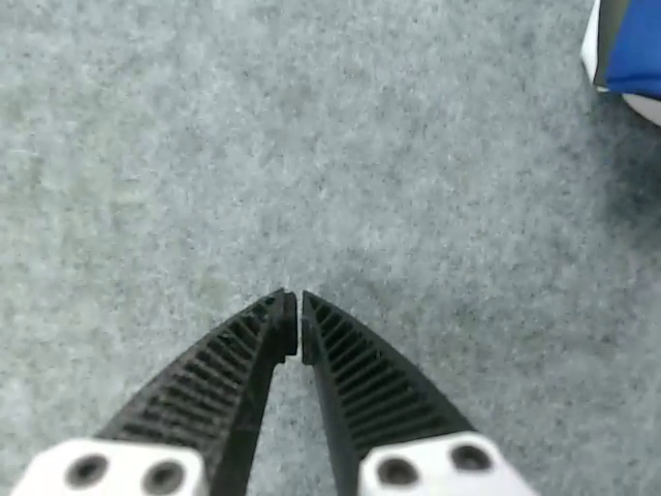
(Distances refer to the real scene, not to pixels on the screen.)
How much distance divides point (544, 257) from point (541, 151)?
0.03m

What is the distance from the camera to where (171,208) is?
0.14 meters

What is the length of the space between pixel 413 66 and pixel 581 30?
0.174ft

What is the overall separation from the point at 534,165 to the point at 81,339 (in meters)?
0.14

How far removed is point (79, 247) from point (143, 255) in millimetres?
19

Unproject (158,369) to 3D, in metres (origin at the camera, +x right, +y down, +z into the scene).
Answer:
(-0.048, 0.037, 0.136)

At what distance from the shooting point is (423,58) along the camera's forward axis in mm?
143

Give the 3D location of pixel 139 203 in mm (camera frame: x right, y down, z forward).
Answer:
(-55, -12, 140)

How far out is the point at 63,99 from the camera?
14.3 centimetres

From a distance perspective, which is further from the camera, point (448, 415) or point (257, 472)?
point (257, 472)

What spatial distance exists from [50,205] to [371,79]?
4.06 inches

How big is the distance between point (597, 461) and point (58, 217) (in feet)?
0.56

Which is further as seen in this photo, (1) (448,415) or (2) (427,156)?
(2) (427,156)

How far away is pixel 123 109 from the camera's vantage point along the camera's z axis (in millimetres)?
142

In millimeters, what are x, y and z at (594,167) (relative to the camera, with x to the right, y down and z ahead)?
(80, -22, 140)

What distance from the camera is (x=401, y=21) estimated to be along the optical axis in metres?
0.14

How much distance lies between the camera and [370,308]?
0.14 m

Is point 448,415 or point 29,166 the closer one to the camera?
point 448,415

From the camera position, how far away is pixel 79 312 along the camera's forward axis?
13.8cm

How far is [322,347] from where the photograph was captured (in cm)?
10.5

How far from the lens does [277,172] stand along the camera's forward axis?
0.461 feet
